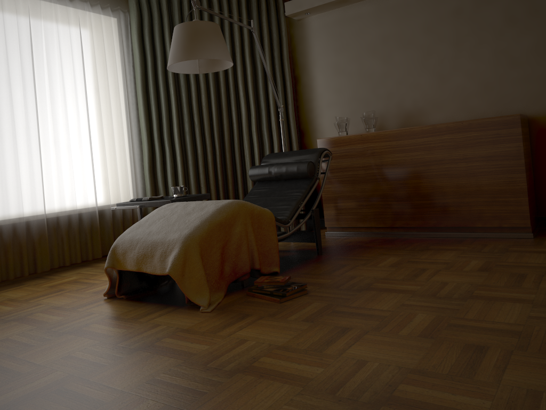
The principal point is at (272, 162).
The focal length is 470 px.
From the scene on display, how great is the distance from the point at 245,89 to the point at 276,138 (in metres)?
0.59

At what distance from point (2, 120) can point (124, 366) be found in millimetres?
2517

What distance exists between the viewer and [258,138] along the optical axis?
15.5 ft

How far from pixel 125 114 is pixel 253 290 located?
256 centimetres

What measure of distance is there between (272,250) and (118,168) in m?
2.03

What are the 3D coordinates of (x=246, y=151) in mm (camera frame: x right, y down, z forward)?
(-262, -111, 4679)

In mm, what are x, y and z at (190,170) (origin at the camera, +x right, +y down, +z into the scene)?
(-794, 77, 4512)

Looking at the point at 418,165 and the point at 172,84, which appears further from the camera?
the point at 172,84

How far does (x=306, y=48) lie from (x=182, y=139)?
157 cm

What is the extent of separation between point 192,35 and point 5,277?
224cm

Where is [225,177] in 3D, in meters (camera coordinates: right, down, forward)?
(-0.48, 0.15, 4.70)

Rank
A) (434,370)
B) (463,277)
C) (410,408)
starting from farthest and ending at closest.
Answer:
(463,277), (434,370), (410,408)

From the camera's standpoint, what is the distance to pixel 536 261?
273 centimetres

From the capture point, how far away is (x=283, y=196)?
3529 millimetres

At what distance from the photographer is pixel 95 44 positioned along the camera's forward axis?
167 inches

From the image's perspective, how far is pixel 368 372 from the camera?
1525 mm

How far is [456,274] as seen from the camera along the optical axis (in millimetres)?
2605

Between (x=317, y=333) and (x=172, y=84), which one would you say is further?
(x=172, y=84)

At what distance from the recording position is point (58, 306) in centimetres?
273

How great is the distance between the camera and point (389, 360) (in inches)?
63.0

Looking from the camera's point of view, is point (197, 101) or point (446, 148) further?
point (197, 101)

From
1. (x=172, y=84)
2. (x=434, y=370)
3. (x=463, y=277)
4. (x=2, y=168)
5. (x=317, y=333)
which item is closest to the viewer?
(x=434, y=370)

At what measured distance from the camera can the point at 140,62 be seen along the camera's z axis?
14.6 ft
